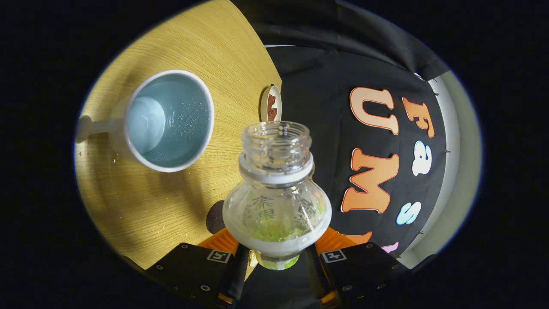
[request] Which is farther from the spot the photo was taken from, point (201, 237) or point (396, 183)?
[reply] point (396, 183)
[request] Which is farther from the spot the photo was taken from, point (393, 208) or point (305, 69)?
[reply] point (305, 69)
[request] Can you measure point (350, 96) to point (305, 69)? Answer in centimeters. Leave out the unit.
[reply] 33.1
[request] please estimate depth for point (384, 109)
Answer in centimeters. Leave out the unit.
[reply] 54.1
